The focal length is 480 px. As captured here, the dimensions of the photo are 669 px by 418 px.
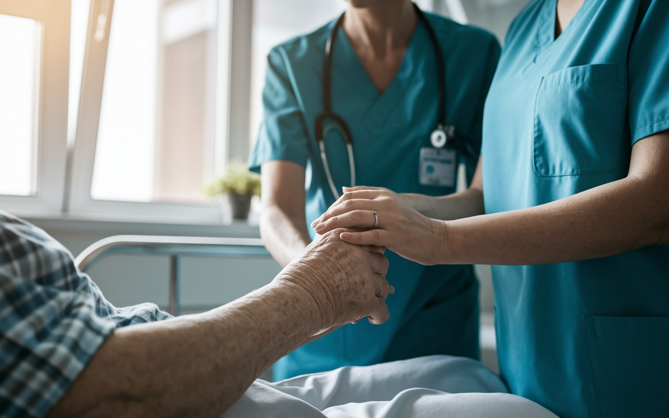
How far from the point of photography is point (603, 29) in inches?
31.8

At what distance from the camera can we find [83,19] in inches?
85.7

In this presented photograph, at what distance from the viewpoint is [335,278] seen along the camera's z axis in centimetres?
80

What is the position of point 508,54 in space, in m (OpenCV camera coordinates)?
(0.40, -0.36, 1.09)

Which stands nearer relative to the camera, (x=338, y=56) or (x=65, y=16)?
(x=338, y=56)

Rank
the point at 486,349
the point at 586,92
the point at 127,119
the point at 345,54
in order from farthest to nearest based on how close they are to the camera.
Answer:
the point at 127,119 > the point at 486,349 > the point at 345,54 > the point at 586,92

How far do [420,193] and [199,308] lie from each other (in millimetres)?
1355

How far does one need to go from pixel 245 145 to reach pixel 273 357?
2.09m

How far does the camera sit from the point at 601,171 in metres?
0.77

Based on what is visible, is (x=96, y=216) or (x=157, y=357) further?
(x=96, y=216)

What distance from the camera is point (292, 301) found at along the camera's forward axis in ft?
2.25

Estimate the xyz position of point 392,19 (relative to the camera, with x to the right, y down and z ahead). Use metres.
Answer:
(0.16, -0.51, 1.28)

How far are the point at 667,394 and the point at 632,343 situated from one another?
0.09 meters

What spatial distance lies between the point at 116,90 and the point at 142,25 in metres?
0.40

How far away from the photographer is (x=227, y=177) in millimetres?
2348

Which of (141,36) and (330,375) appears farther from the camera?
(141,36)

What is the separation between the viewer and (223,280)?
2229 mm

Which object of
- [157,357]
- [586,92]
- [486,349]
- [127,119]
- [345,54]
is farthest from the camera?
[127,119]

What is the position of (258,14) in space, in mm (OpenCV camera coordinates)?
(-433, -1114, 2727)

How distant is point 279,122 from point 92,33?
143 cm

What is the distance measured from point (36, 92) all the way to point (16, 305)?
2.05m

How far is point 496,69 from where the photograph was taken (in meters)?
1.13

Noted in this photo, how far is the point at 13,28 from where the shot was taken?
2.08 metres
